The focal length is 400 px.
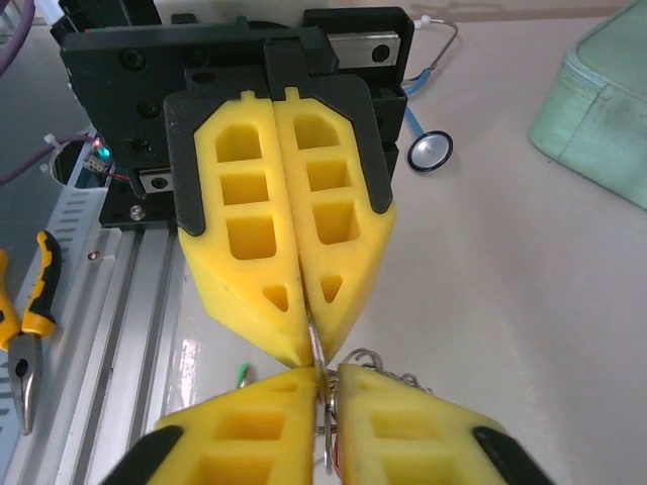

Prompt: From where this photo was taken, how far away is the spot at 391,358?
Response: 28.0 cm.

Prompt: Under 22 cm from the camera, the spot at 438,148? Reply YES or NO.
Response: NO.

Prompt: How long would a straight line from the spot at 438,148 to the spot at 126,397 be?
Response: 33.4 cm.

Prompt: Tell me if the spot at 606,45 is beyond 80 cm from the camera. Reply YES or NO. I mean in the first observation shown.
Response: NO.

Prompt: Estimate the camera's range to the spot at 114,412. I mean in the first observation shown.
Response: 25.8 cm.

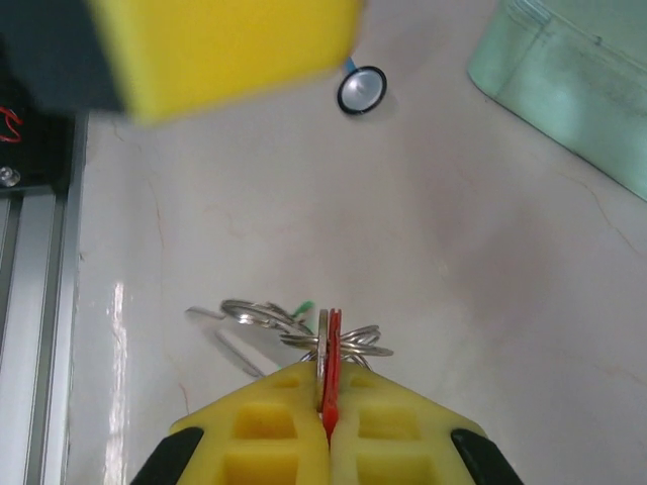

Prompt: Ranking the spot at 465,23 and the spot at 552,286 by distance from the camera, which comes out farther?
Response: The spot at 465,23.

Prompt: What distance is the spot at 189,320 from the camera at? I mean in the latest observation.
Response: 25.9 cm.

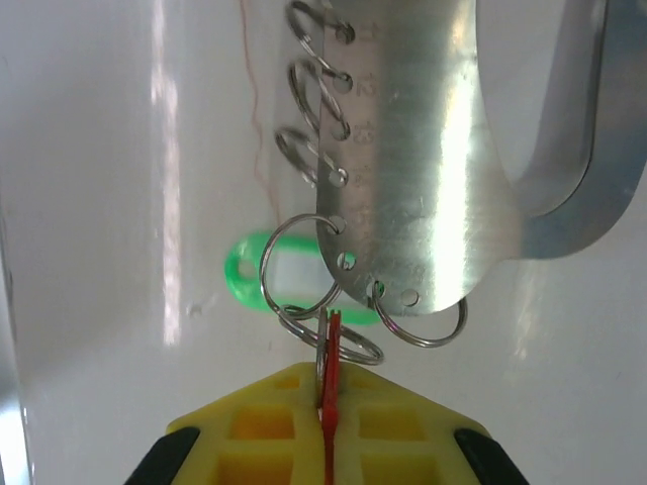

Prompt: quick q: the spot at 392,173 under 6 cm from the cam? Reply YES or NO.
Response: NO.

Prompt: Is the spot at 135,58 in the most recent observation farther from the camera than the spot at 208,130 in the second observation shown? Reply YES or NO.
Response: NO.

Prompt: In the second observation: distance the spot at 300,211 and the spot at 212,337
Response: 11.1 cm.

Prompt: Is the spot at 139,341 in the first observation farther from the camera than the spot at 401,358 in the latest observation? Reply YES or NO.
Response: YES.

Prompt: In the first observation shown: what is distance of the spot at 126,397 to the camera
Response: 26.4 cm.

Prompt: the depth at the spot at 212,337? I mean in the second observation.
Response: 25.5 cm.

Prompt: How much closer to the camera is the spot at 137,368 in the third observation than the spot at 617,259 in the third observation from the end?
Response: 21.1 cm.

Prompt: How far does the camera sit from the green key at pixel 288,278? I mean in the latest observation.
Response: 11.1 cm.

